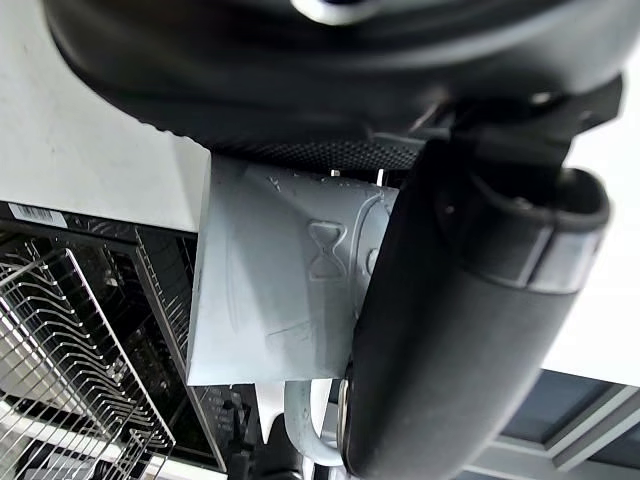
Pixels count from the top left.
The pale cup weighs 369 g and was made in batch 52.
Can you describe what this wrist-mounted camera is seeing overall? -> A pale grey-blue cup with a raised hourglass-shaped mark lies sideways in view, close to large black parts in the foreground. An open dishwasher with a wire rack is visible on the left. White surfaces fill much of the background.
Estimate the distance that separates the pale cup at x=270, y=290 and pixel x=215, y=87. In cm, please. Round it. Leave out the unit. -> 5
Estimate depth: the pale cup at x=270, y=290. In cm, please. Round it. Leave out the unit. -> 8
Camera-to-pixel x=296, y=63 range in cm? Round it. Leave out the unit. -> 4
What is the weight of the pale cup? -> 369 g
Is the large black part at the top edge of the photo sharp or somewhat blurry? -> Somewhat blurry
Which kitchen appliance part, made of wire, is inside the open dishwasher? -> A dish rack
